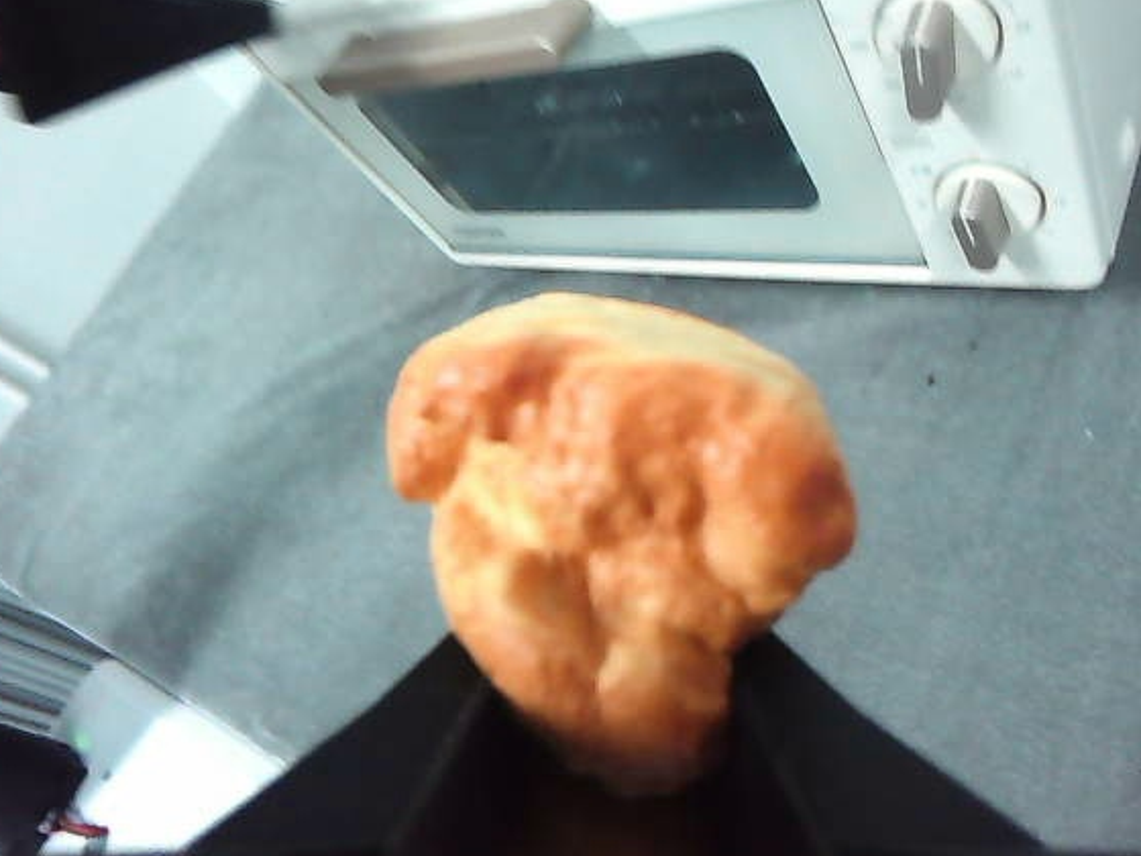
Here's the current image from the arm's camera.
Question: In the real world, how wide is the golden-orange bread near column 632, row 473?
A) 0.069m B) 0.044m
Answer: B

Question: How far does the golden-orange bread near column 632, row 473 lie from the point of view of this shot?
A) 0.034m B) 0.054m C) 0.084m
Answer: C

